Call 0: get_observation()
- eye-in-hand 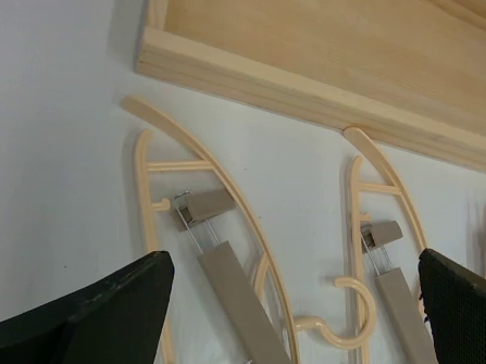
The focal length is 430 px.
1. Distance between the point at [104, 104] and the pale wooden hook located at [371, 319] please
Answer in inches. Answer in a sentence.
The segment joining the point at [104, 104] and the pale wooden hook located at [371, 319] has a length of 12 inches.
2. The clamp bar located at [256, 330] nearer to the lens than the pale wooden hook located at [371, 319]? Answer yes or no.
yes
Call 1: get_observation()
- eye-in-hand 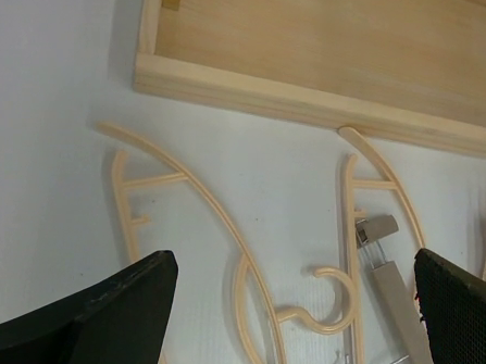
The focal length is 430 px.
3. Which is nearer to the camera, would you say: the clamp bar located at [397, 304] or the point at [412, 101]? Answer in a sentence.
Checking the clamp bar located at [397, 304] against the point at [412, 101], the one with less depth is the clamp bar located at [397, 304].
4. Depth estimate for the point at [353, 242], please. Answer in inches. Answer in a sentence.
Looking through the camera, the point at [353, 242] is about 17 inches away.
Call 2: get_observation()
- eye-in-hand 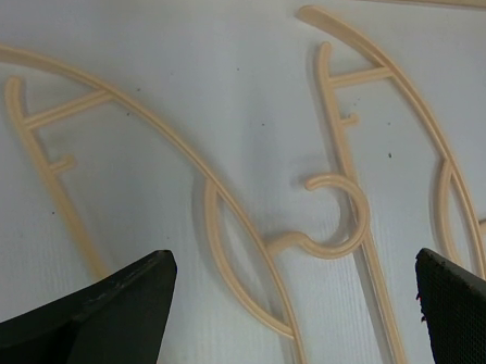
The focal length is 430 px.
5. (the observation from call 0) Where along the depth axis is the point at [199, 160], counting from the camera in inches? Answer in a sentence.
From where the picture was taken, the point at [199, 160] is about 15 inches away.
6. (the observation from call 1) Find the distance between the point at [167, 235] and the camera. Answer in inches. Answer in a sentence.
Seen from the camera, the point at [167, 235] lies at a depth of 16 inches.
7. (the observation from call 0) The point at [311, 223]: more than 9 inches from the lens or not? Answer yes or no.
yes
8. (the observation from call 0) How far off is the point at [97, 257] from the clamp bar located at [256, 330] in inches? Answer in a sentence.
In the real scene, the clamp bar located at [256, 330] and the point at [97, 257] are separated by 5 inches, point to point.
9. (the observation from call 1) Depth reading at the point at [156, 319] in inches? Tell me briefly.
The depth of the point at [156, 319] is 5 inches.
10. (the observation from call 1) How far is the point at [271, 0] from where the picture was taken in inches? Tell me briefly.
The point at [271, 0] is at a depth of 19 inches.
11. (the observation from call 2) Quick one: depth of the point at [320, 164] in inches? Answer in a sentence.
The range from the camera to the point at [320, 164] is 13 inches.
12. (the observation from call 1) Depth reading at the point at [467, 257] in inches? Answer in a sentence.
The estimated depth of the point at [467, 257] from the camera is 19 inches.
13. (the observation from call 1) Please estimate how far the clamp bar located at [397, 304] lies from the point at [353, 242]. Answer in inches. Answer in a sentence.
The straight-line distance between the clamp bar located at [397, 304] and the point at [353, 242] is 3 inches.
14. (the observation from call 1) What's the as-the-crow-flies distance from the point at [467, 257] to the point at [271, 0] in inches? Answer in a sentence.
The distance separating the point at [467, 257] and the point at [271, 0] is roughly 15 inches.
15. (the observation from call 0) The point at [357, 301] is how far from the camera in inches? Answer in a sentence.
Seen from the camera, the point at [357, 301] lies at a depth of 15 inches.
